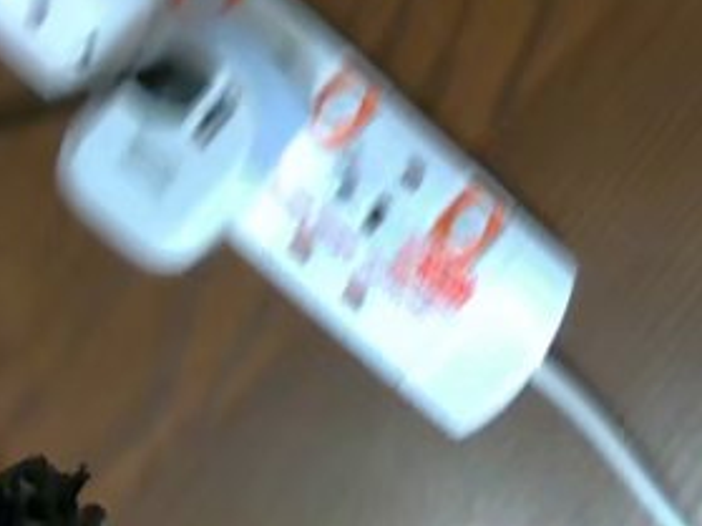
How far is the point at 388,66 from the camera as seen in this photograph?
0.27m

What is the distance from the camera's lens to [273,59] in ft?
0.80

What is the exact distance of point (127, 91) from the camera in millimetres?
227

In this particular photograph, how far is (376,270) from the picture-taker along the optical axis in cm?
25.6

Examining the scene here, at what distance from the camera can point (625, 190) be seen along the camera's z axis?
269 mm

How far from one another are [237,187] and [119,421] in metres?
0.11

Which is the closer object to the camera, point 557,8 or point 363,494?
point 557,8

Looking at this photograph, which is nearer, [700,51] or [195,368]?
[700,51]

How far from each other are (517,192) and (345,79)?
0.227ft

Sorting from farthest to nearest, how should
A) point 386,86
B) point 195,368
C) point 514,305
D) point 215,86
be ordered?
1. point 195,368
2. point 386,86
3. point 514,305
4. point 215,86

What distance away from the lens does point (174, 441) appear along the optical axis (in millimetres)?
300

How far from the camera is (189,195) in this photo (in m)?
0.23

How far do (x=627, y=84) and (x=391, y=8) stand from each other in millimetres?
84

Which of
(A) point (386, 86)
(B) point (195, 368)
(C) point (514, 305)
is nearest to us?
(C) point (514, 305)

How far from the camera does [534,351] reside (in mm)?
253

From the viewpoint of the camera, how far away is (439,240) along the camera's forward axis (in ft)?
0.83

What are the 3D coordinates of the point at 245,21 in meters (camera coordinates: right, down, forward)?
(-0.032, -0.075, 0.253)

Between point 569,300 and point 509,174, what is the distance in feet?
0.16

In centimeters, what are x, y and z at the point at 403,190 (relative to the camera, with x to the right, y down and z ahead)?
(1.7, -2.3, 25.2)

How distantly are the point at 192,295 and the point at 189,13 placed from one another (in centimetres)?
9.6

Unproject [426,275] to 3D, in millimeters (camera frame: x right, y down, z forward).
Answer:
(24, 4, 253)

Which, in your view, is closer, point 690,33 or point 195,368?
point 690,33

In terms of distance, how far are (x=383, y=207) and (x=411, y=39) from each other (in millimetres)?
61
